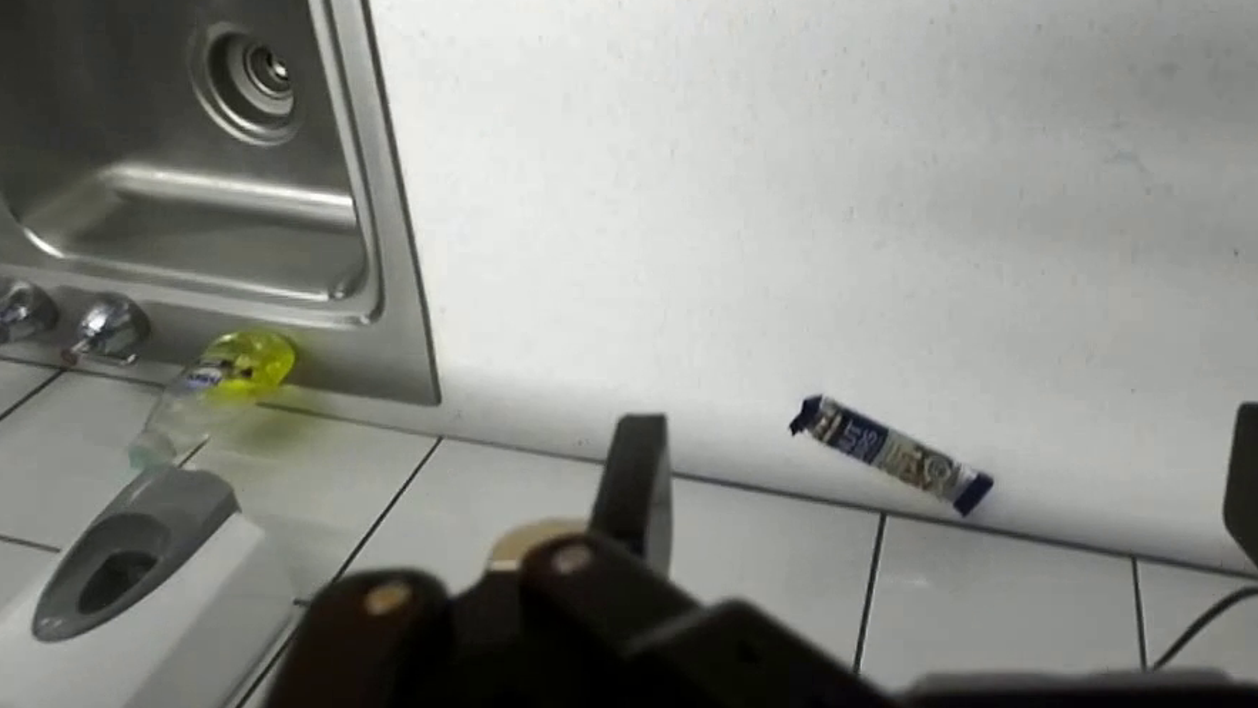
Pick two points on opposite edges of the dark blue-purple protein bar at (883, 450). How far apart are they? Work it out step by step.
Actual size ≈ 16.3 cm
Endpoints: (800, 410), (983, 498)
Size in the image = √((983 - 800)² + (498 - 410)²) = 203 px
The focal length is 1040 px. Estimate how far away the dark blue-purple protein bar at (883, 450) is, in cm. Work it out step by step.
Distance = focal length · actual size / size in the image = 1040 · 16.3 / 203 = 83.5 cm
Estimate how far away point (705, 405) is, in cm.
85.7
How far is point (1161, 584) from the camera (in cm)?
81.8
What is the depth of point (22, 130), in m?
0.921
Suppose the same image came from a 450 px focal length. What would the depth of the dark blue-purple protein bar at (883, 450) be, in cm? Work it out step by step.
Distance = focal length · actual size / size in the image = 450 · 16.3 / 203 = 36.1 cm
